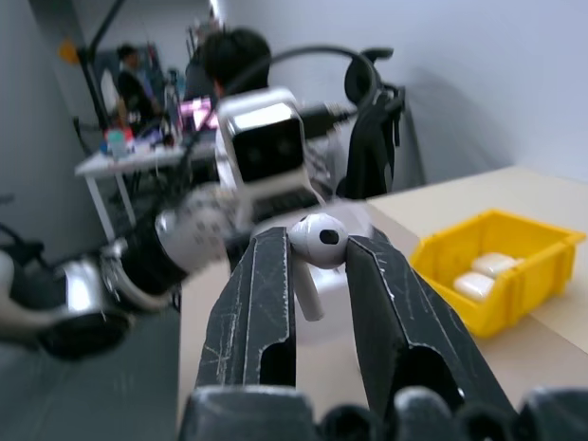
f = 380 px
Between the surface at x=501, y=296 and the surface at x=260, y=244, the greater distance from the camera belongs to the surface at x=501, y=296.
The distance of the surface at x=145, y=309 from the surface at x=221, y=122 is about 0.189 m.
The distance from the surface at x=216, y=338 to the surface at x=97, y=268 is 0.293 m.
Along the camera's viewing axis, the surface at x=221, y=122 is 0.209 m out.
For the surface at x=484, y=260 versus the surface at x=145, y=309, closer to the camera is the surface at x=145, y=309.
The distance between the lens and the surface at x=97, y=268 is 0.310 m.
Between the surface at x=501, y=296 and the surface at x=260, y=244, the distance is 0.347 m.
In this image, the depth of the surface at x=216, y=338 is roughly 0.060 m.
